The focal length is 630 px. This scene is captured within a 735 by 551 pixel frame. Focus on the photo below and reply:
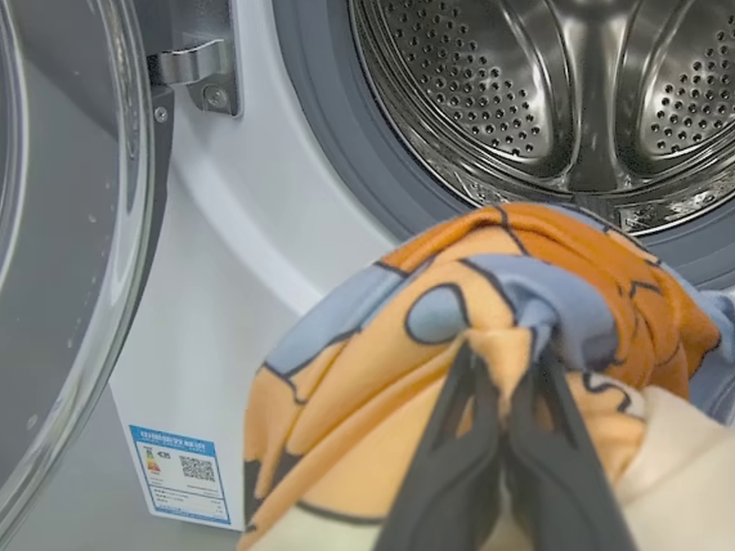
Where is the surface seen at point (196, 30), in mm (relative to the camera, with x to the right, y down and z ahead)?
(-76, -112, 308)

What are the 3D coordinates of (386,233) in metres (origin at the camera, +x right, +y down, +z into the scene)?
(0.012, -0.023, 0.366)

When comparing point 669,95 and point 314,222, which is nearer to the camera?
point 314,222

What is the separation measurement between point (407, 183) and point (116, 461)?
0.428 m

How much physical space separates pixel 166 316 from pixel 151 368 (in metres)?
0.051

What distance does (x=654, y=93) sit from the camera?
0.554 metres

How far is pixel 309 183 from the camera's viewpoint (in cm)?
36.0

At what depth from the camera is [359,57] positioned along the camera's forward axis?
326 millimetres

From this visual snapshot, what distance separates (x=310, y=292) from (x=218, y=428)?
137mm

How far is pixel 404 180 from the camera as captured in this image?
0.349m

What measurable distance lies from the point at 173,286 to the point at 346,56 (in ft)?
0.574

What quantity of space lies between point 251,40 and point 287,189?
0.081 meters

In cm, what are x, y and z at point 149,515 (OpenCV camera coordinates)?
(-17.4, 19.8, 58.8)

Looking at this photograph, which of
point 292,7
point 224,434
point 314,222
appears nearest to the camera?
point 292,7

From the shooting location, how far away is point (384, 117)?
34.2 centimetres

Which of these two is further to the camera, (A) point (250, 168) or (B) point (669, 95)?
(B) point (669, 95)

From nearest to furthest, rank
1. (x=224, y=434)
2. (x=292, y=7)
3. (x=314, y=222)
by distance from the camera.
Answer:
1. (x=292, y=7)
2. (x=314, y=222)
3. (x=224, y=434)

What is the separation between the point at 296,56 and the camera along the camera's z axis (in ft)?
1.041

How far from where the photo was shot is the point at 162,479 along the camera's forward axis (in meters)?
0.523

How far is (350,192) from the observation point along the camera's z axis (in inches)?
14.07

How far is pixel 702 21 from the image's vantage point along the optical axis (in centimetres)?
50.5

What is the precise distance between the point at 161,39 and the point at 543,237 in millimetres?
245
